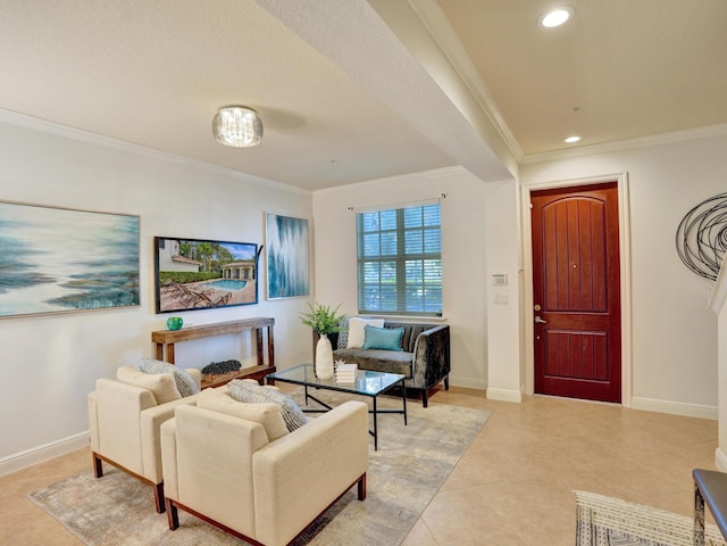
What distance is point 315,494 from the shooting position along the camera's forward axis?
1.90 meters

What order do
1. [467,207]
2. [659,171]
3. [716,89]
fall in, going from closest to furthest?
1. [716,89]
2. [659,171]
3. [467,207]

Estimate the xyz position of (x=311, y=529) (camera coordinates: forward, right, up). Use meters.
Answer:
(2.06, -0.28, -1.37)

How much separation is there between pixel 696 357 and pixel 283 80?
4.18m

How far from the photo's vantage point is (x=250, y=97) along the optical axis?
2.65 metres

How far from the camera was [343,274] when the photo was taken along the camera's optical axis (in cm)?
554

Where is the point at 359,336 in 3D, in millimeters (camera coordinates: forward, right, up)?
(4676, -48, -763)

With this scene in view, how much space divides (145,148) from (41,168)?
0.87 meters

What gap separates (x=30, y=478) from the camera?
8.82ft

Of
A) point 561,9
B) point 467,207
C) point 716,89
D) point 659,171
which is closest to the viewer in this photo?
point 561,9

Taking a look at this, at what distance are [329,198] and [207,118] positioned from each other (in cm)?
274

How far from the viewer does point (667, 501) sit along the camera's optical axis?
2.24 metres

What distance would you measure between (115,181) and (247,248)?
61.8 inches

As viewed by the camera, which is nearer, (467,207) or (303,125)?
(303,125)

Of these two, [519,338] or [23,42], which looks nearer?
[23,42]

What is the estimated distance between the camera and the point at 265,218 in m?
4.96

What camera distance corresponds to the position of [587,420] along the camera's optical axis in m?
3.50

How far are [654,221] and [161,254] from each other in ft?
15.5

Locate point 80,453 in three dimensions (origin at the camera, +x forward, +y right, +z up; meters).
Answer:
(3.08, -2.26, -1.44)

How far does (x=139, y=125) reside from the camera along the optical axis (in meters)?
3.11

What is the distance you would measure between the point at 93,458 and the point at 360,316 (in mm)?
3245

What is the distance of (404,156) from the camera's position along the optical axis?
410cm

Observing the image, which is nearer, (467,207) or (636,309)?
(636,309)
